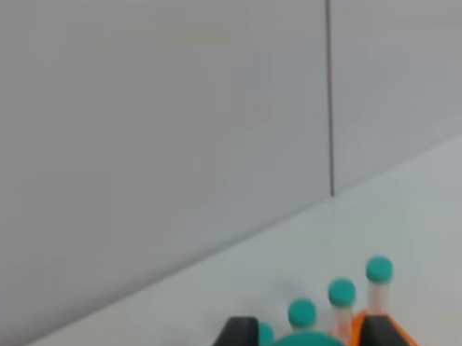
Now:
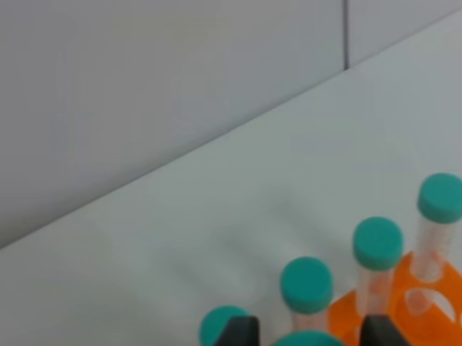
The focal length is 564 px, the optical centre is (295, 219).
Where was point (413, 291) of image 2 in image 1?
hidden
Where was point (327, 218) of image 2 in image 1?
[317, 291]
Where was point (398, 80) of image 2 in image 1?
[366, 203]
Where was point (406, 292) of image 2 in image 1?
hidden
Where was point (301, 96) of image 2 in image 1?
[301, 212]
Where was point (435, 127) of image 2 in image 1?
[390, 234]
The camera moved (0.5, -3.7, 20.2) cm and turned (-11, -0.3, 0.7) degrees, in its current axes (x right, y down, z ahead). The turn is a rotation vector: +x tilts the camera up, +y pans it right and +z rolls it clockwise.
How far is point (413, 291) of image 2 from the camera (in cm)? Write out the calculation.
Match in image 1: hidden, so can't triangulate
Depth ≈ 28.8 cm
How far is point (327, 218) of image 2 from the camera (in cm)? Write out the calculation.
Match in image 1: (317, 291)
Lens distortion: small
With the camera's turn undone = (317, 291) rotated by (11, 0.3, -0.7) degrees = (320, 182)
Disparity in y = 182 - 218 = -36 px
Pixels from centre = 182 - 219 = -37 px
Depth = (focal length × move down - pixels from centre × move ahead) / disparity = (564 × (-3.7) - (-37) × 20.2) / (-36) = (-2086.8 - (-747.4)) / (-36) = -1339.4 / (-36) = 37.2 cm
